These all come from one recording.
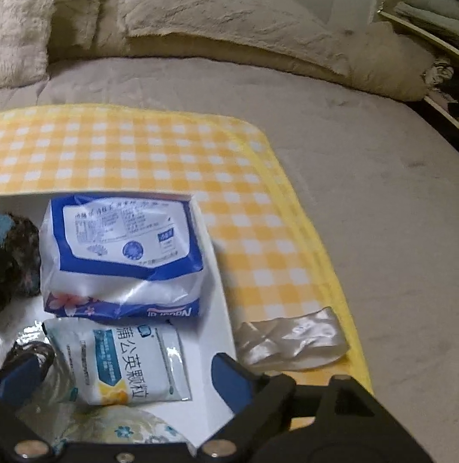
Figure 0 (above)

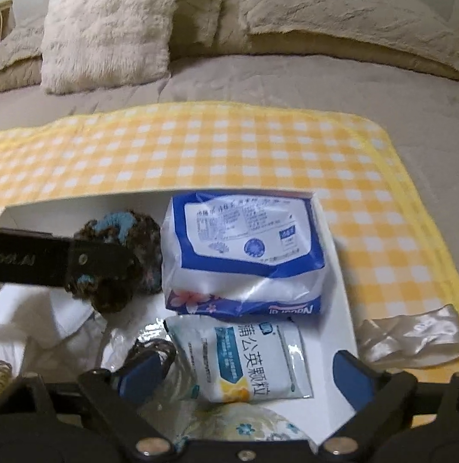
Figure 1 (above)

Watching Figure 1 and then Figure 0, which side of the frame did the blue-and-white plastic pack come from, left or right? Right
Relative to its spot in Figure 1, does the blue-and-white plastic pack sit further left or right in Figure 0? Left
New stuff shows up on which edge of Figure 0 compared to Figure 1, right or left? Right
